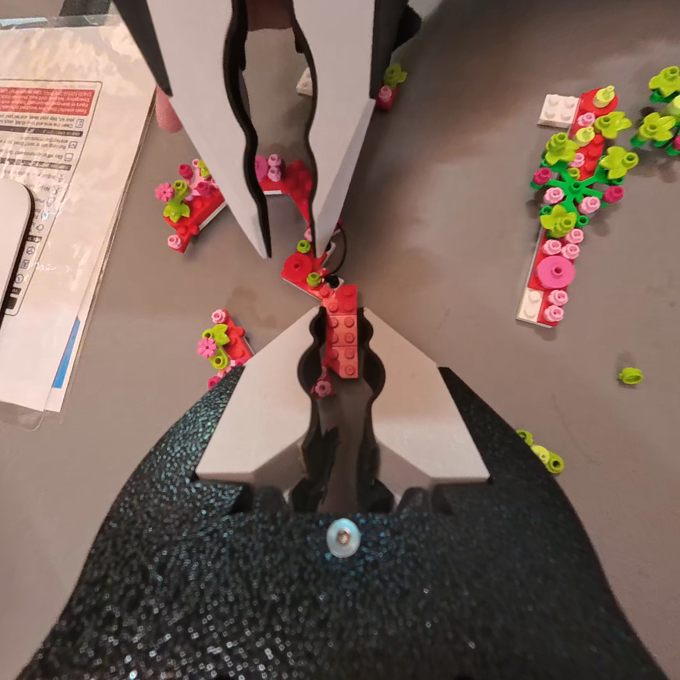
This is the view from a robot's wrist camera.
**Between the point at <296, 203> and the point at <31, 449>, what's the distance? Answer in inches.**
About 8.3in.

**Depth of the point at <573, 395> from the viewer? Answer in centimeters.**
Somewhere near 13.3cm.

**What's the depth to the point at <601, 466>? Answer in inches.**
Approximately 5.0in.

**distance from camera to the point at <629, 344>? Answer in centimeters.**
It's roughly 13.4cm from the lens.

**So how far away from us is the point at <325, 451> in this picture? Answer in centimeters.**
Close to 14.4cm.

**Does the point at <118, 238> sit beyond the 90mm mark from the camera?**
yes

